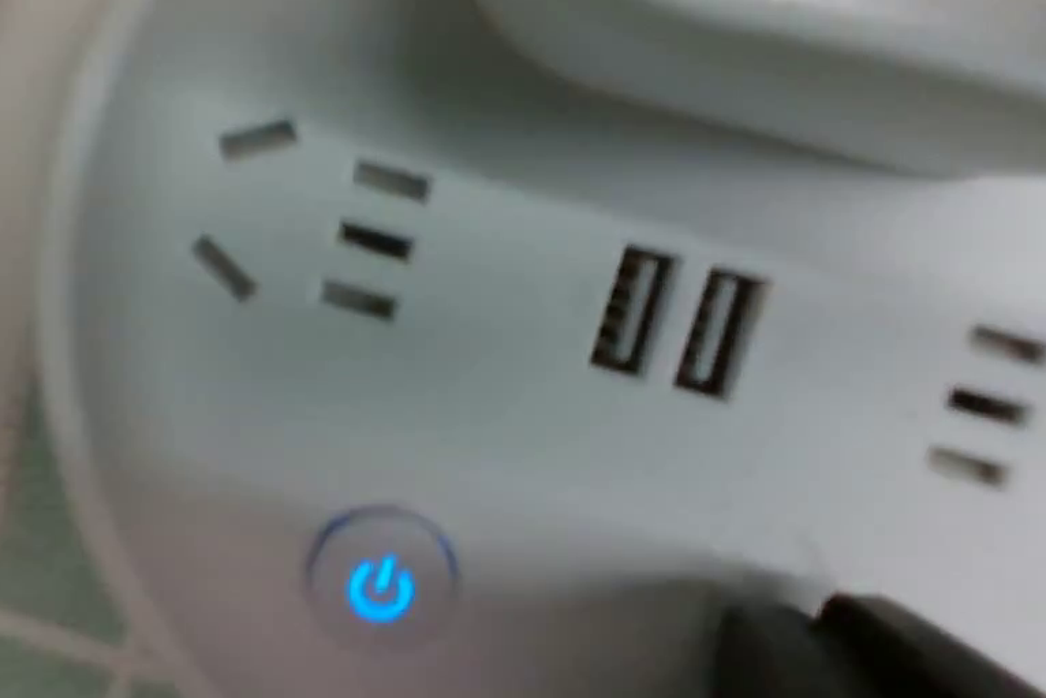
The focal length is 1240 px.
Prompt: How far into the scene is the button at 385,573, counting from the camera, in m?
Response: 0.130 metres.

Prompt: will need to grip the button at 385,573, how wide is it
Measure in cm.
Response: 1.6 centimetres.

